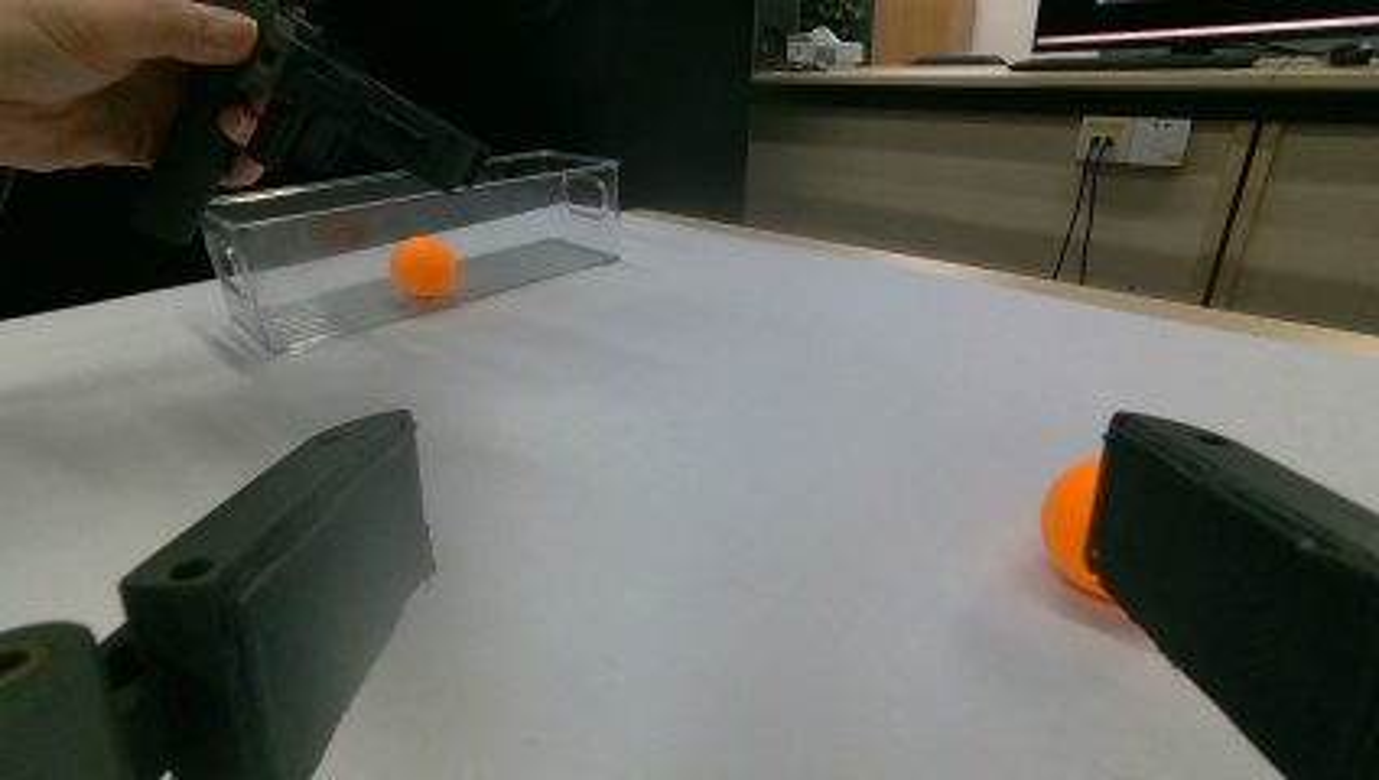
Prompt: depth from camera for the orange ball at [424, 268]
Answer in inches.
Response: 16.7

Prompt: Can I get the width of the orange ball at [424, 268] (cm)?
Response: 3.8

